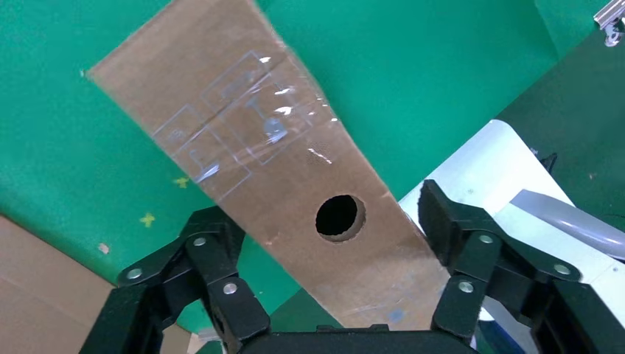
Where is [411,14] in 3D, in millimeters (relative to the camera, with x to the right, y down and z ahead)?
(106, -179, 342)

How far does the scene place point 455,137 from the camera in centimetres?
41.0

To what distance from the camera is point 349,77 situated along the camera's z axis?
13.84 inches

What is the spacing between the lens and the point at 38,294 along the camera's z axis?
1.021 ft

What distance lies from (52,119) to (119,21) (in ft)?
0.378

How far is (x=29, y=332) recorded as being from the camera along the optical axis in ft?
0.943

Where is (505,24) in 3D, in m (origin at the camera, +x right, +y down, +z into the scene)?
(0.223, -0.182, 0.369)

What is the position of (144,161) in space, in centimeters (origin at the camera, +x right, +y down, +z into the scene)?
(-18.0, -2.1, 34.0)

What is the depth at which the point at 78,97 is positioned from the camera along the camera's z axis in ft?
1.002

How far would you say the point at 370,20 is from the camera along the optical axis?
1.098 ft

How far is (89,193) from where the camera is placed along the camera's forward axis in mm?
339

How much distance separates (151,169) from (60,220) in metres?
0.112

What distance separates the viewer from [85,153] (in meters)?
0.324

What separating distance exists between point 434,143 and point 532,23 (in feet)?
0.580

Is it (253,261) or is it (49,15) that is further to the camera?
(253,261)

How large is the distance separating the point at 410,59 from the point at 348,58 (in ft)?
0.243

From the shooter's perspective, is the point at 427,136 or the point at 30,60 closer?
the point at 30,60

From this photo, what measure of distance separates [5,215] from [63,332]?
0.447 ft

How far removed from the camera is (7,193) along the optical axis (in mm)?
321

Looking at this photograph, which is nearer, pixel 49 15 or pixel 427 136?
pixel 49 15
